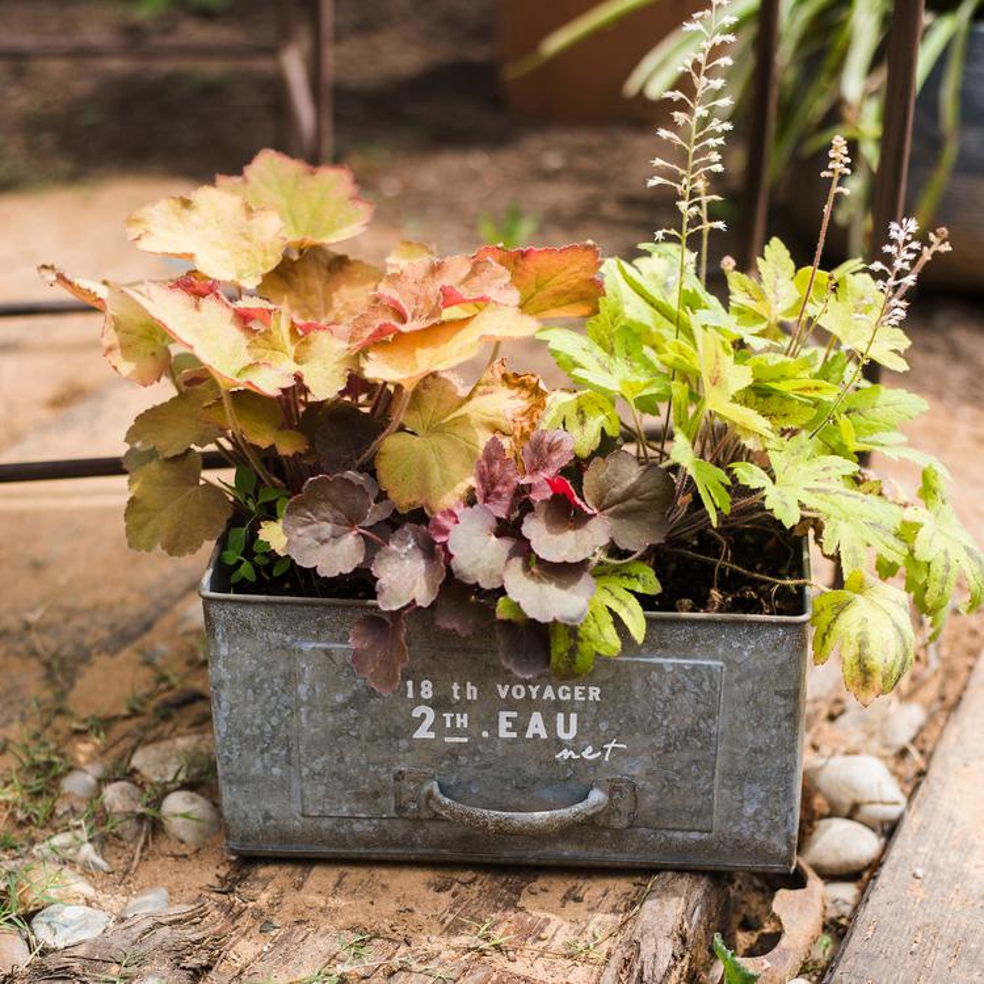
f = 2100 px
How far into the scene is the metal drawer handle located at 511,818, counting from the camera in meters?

1.035 m

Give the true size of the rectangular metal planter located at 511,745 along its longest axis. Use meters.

0.291 m

